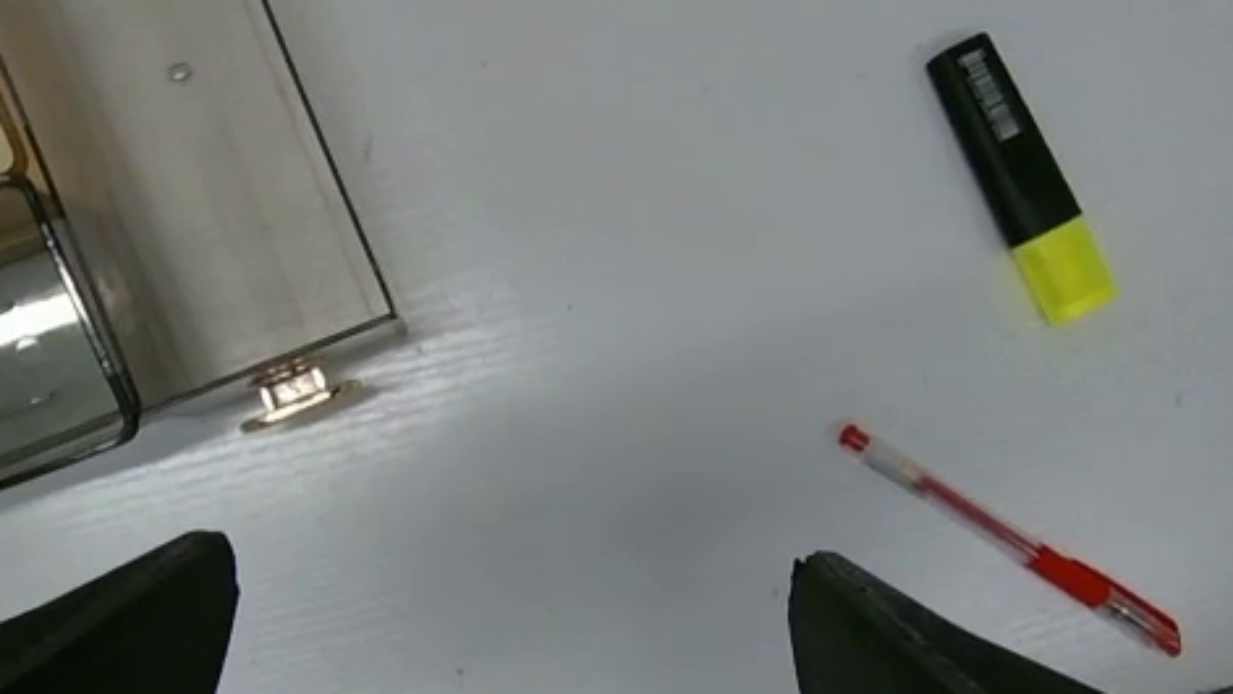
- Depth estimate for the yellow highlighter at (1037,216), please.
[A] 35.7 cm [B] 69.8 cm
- [A]
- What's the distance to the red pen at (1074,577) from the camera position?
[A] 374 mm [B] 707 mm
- [A]
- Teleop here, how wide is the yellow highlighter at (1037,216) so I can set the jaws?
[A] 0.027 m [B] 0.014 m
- [A]
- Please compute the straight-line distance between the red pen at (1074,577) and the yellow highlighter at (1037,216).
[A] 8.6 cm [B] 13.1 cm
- [B]
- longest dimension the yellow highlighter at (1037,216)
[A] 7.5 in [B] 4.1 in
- [B]
